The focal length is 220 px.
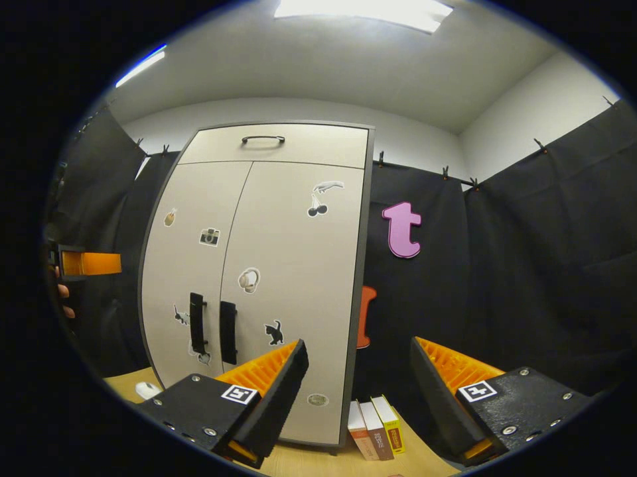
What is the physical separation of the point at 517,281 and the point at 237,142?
1.195 metres

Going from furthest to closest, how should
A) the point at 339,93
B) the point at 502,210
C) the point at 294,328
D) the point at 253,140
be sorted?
the point at 339,93 → the point at 502,210 → the point at 253,140 → the point at 294,328

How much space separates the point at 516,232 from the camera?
0.645m

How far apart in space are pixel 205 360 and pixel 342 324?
13.42 inches

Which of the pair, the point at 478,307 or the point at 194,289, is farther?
the point at 478,307

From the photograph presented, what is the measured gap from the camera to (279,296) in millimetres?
389

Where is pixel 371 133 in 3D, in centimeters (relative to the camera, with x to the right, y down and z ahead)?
(13.1, -32.8, 50.1)

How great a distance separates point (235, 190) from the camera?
1.515 ft

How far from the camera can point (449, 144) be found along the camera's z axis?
1893mm

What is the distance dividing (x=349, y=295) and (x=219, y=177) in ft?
1.448

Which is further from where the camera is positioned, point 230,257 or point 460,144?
point 460,144

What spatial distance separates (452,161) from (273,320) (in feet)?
7.921

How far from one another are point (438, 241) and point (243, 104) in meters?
2.205

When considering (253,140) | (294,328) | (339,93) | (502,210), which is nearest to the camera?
(294,328)

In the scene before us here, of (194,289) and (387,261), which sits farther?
(387,261)

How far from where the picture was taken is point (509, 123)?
1.057 m

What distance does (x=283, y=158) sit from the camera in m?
0.481

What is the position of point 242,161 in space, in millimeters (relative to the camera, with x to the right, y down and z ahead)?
(-201, -218, 487)

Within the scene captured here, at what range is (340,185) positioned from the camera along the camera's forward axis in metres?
0.447

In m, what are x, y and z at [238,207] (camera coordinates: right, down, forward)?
(-0.180, -0.078, 0.445)

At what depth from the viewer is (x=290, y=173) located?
46.3 centimetres

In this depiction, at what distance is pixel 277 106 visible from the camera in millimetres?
1707

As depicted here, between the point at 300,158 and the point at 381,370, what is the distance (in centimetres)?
95.2
